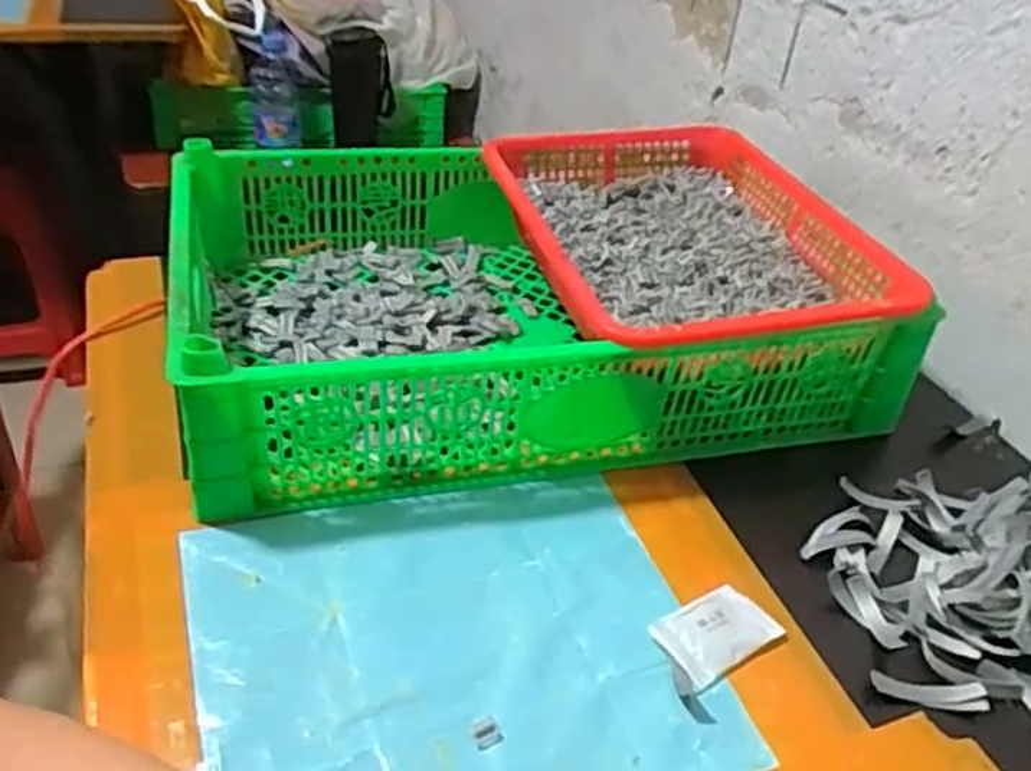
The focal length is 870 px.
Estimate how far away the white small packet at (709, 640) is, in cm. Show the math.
Edge pixels: (678, 692), (780, 624)
True span: about 6.4 cm
Apparent span = sqrt((780 - 678)^2 + (692 - 624)^2) = 123 px
Depth = focal length * true span / apparent span = 870 * 6.4 / 123 = 45.3 cm
